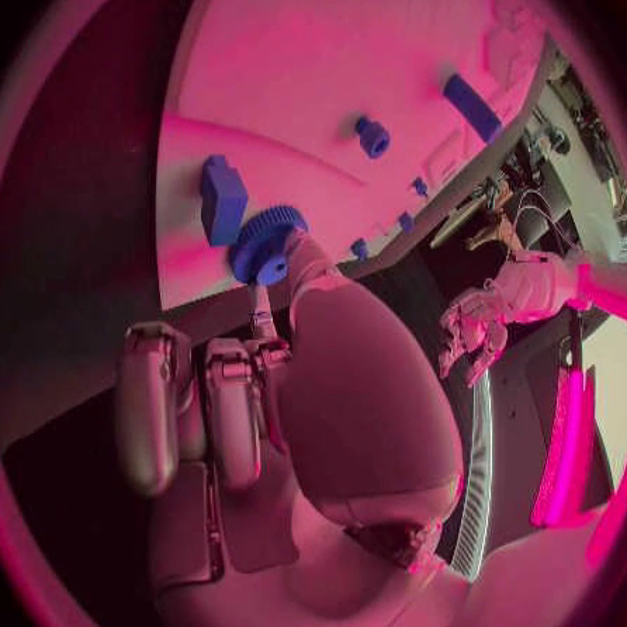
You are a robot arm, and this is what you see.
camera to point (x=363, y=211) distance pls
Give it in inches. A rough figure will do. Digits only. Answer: 8
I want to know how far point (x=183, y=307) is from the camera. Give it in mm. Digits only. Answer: 136
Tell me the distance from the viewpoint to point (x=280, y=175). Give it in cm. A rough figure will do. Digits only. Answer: 9
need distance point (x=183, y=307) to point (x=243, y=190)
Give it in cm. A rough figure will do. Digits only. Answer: 12
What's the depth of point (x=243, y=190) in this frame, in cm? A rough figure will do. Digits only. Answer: 6
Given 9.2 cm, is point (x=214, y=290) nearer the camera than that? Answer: No
